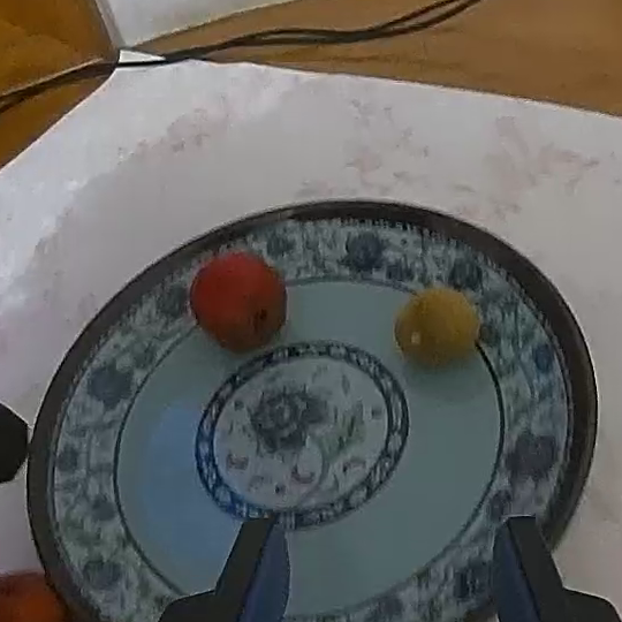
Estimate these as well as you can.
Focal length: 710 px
Which way across the photo must the red apple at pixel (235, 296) be dragged so that it reaches the blue patterned plate at pixel (395, 468)? Answer right or left.
Right.
Image question: is the blue patterned plate at pixel (395, 468) up or down from the red apple?
Down.
Can you confirm whether the small yellow-green fruit at pixel (440, 327) is wider than 4.8 cm?
Nope.
The small yellow-green fruit at pixel (440, 327) stays where it is. Does the red apple need to be moved left or right to reach it?
Right.
To be placed on the small yellow-green fruit at pixel (440, 327), does the blue patterned plate at pixel (395, 468) have to go down or up in the frame?
Up.
Would a 5.6 cm gap between the fingers be wide enough for the red apple?
Yep.
